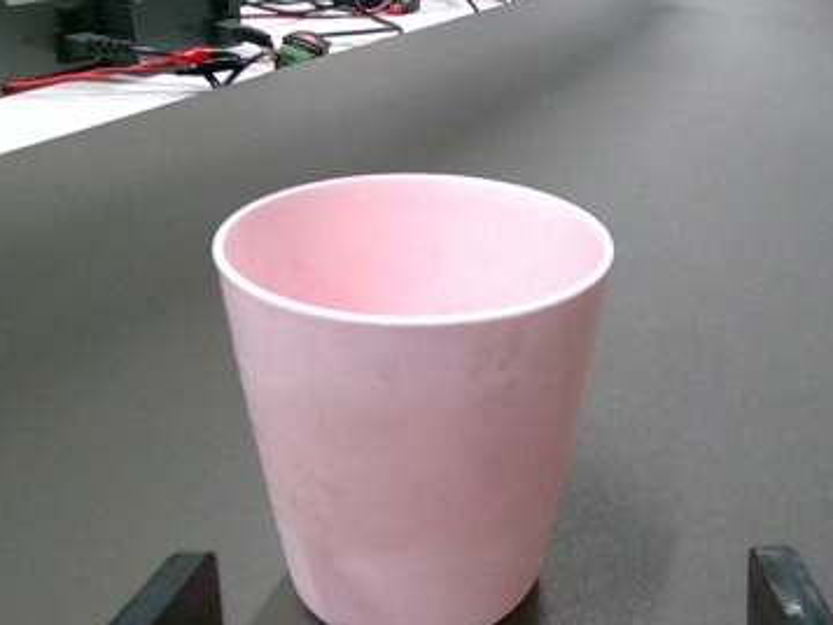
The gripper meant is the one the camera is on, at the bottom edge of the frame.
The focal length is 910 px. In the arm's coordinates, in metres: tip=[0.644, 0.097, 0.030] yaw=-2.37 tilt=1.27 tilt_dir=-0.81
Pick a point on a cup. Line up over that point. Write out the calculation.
Cup: pixel (411, 402)
Where the gripper would land: (489, 610)
Offset right in the picture ~ -0.013 m
Offset up in the picture ~ 0.002 m
Picture right, in the arm's axes = (cos(yaw), sin(yaw)) = (cos(-2.37), sin(-2.37)) = (-0.717, -0.697)
Picture up, in the arm's axes = (-sin(yaw), cos(yaw)) = (0.697, -0.717)
Move = offset right * picture right + offset up * picture up = -0.013 * (-0.717, -0.697) + 0.002 * (0.697, -0.717) = (0.011, 0.008) m
Target = tip + move = (0.644, 0.097) + (0.011, 0.008) = (0.655, 0.105) m
Length of the move = sqrt(0.011**2 + 0.008**2) = 0.014 m
Lined up to begin with (within 0.02 m)? 0.014 < 0.02, so yes
